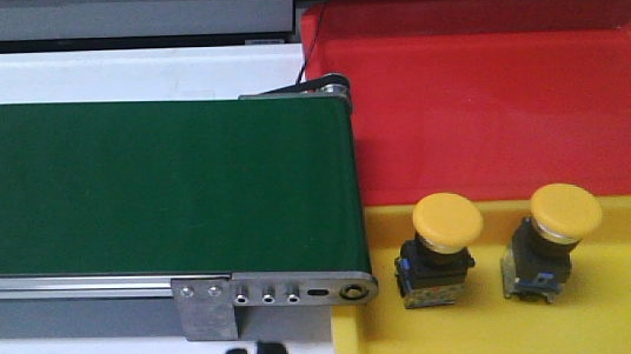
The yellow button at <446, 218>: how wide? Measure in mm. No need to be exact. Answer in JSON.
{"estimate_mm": 36}
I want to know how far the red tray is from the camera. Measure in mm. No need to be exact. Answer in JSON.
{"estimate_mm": 502}
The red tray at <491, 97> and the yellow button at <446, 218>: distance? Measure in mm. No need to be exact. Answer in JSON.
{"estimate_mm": 231}
